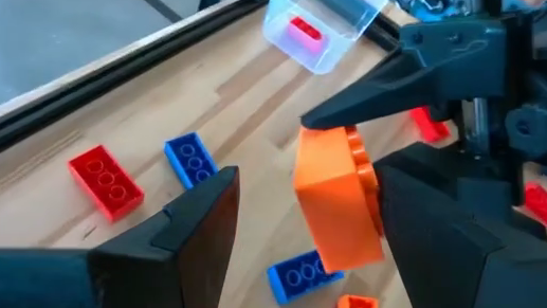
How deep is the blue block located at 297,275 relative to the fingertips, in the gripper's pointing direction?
In the pointing direction, the distance still to close between the jaws and the blue block located at 297,275 is 0.147 m.
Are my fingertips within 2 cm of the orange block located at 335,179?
yep
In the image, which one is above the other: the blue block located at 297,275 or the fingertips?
The fingertips appear above the blue block located at 297,275 in the image.
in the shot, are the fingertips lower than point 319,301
Nope.
